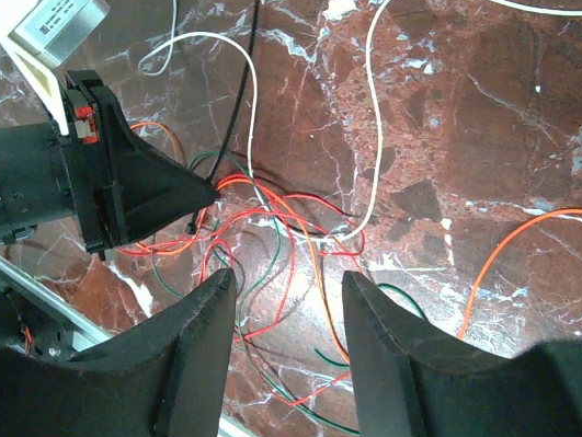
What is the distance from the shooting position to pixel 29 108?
45.2 centimetres

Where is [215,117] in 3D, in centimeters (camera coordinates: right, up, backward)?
(-5.7, 7.6, -32.7)

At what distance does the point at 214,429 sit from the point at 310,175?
20.3 centimetres

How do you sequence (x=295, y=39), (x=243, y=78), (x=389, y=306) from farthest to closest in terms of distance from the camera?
1. (x=243, y=78)
2. (x=295, y=39)
3. (x=389, y=306)

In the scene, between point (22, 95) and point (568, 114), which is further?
point (22, 95)

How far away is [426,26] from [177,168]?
178 mm

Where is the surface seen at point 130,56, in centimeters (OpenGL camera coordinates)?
(-13.6, 13.8, -36.5)

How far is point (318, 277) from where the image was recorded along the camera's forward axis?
11.68 inches

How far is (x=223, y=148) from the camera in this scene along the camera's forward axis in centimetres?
32.5

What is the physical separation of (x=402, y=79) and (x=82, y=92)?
180mm

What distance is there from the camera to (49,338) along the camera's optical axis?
0.46 meters

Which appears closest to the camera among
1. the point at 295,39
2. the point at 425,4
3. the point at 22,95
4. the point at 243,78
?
the point at 425,4

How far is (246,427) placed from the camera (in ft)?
1.14

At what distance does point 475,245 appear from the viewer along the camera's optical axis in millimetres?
243

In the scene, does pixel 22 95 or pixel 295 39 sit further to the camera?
pixel 22 95

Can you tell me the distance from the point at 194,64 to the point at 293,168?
118mm

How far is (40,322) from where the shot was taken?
0.47 meters

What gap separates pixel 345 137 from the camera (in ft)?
0.90

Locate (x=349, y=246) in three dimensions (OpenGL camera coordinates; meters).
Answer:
(0.038, -0.019, -0.283)

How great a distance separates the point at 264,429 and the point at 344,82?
268 mm

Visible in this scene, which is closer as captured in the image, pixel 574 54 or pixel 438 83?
pixel 574 54

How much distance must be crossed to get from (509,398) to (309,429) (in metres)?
0.32

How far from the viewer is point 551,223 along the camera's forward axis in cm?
22.2
